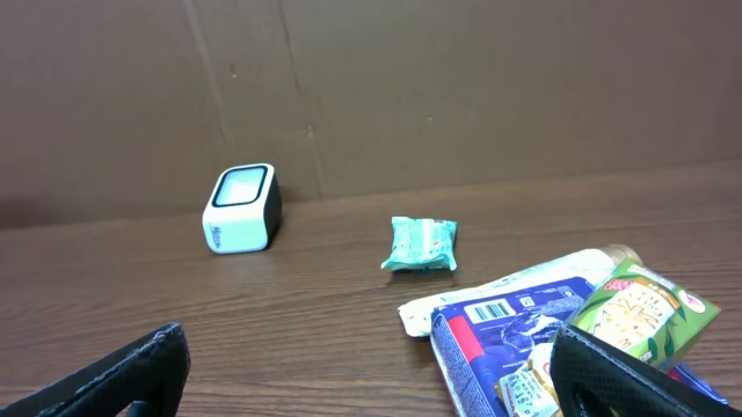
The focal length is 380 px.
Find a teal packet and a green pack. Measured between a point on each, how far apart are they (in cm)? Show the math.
Teal packet: pixel (422, 244), depth ≈ 42.4 cm
Green pack: pixel (644, 312), depth ≈ 19.8 cm
Difference in the image plane ≈ 8.6 cm
Depth difference = 42.4 − 19.8 = 22.6 cm
Straight-line distance = √(difference in the image plane² + depth difference²) = √(8.6² + 22.6²) = 24.2 cm
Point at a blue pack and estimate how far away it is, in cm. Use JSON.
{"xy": [523, 336], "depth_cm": 24.2}
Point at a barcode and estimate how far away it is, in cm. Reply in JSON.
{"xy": [493, 312], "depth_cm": 27.1}
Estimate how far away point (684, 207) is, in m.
0.460
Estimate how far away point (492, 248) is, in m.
0.446
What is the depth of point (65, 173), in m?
0.710
